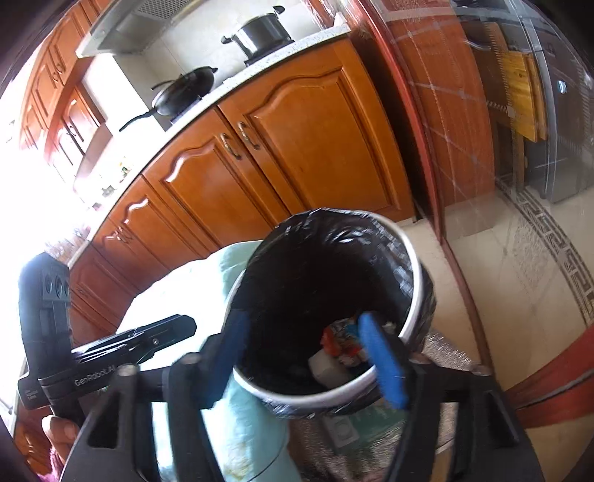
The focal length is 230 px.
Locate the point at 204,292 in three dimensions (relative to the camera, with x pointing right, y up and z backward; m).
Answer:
(-0.160, -0.062, -0.347)

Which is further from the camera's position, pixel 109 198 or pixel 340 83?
pixel 109 198

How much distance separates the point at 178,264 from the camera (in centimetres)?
112.9

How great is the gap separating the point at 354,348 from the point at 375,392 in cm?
16.4

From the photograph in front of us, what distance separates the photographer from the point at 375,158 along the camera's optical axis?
2.212 ft

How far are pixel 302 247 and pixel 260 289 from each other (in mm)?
73

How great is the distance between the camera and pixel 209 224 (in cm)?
91.6

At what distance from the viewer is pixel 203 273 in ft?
1.29

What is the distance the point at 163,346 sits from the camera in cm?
14.0

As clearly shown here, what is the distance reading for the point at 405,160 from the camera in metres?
0.70

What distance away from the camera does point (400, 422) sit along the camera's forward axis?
0.860 ft

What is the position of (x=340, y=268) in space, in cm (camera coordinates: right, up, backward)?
(5.1, -1.9, -30.0)

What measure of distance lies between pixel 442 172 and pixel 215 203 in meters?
0.79

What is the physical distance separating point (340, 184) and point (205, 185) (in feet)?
1.63

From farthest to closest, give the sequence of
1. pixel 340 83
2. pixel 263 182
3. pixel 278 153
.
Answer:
pixel 263 182 → pixel 278 153 → pixel 340 83

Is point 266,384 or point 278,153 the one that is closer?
point 266,384

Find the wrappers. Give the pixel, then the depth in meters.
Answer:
[342, 345], 0.310 meters

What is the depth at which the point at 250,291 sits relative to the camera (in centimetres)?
26.5
